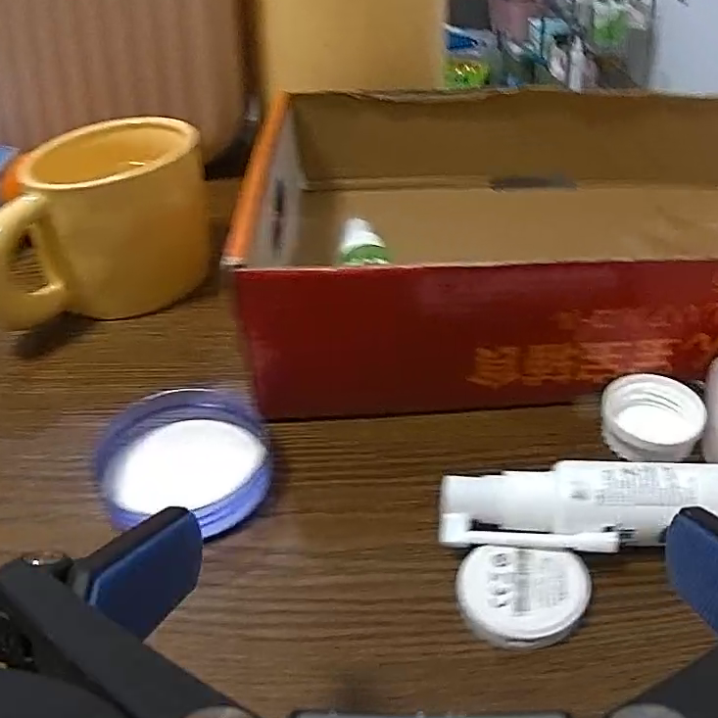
the round white lid seen at <523, 597>/the white screw cap farther from lens: the white screw cap
deeper of the box and the pink case: the pink case
farther target (the white spray bottle seen at <587, 499>, the purple-rimmed lid seen at <185, 464>): the purple-rimmed lid
the yellow mug distance to camera: 13 inches
